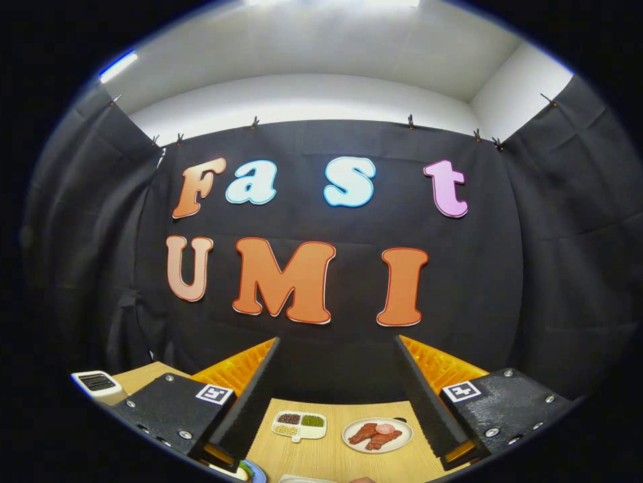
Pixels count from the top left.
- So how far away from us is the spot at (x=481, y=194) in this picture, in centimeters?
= 68.1
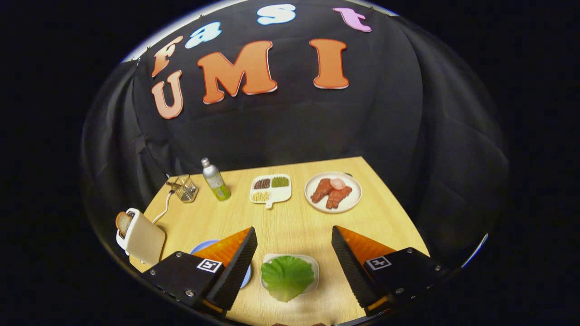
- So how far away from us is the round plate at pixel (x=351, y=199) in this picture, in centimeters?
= 49.1
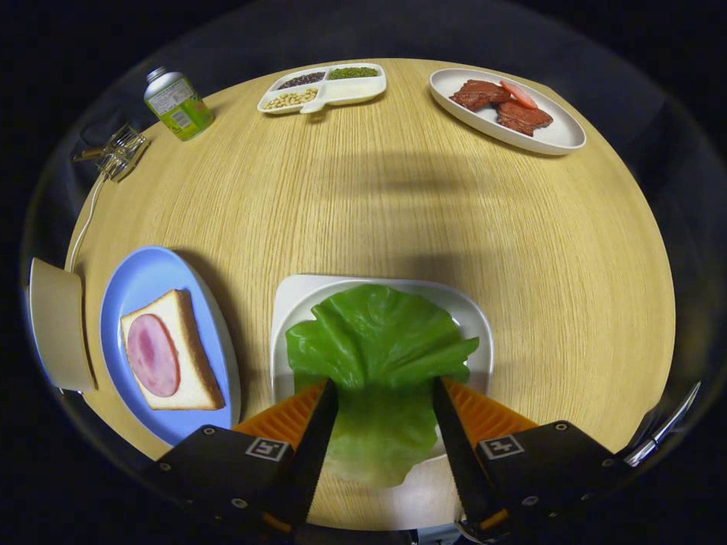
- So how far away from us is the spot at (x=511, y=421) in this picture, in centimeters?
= 7.4
